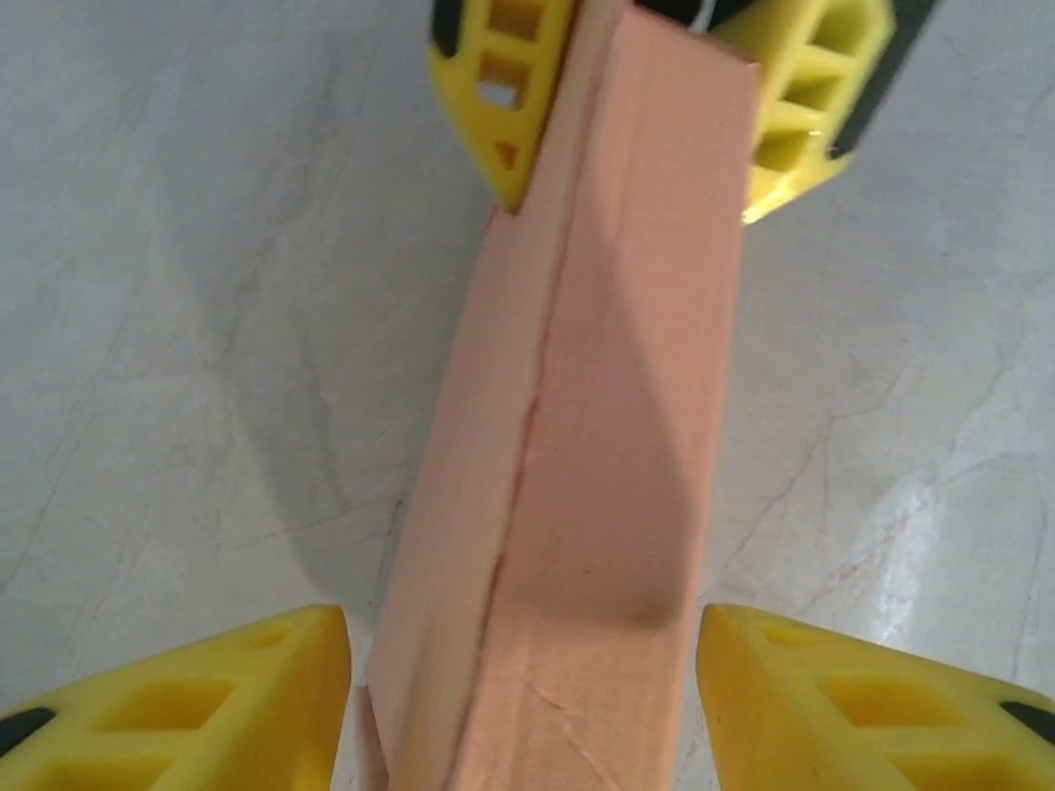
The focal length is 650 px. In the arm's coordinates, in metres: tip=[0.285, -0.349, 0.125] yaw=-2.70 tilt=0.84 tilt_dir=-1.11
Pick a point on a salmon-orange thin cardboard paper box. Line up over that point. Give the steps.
Salmon-orange thin cardboard paper box: at (533, 646)
Spot straight below the gripper: (523, 642)
Gap right in the image ~ 0.001 m
Gap up in the image ~ 0.000 m
Image right, in the arm's axes = (cos(yaw), sin(yaw)) = (cos(-2.70), sin(-2.70)) = (-0.904, -0.427)
Image up, in the arm's axes = (-sin(yaw), cos(yaw)) = (0.427, -0.904)
Move = gap right * image right + gap up * image up = 0.001 * (-0.904, -0.427) + 0.000 * (0.427, -0.904) = (-0.001, 0.000) m
New position = tip + move = (0.285, -0.349) + (-0.001, 0.000) = (0.284, -0.349) m
Length of the move = sqrt((-0.001)**2 + 0.000**2) = 0.001 m
Already lined up (within 0.02 m)? 0.001 < 0.02, so yes
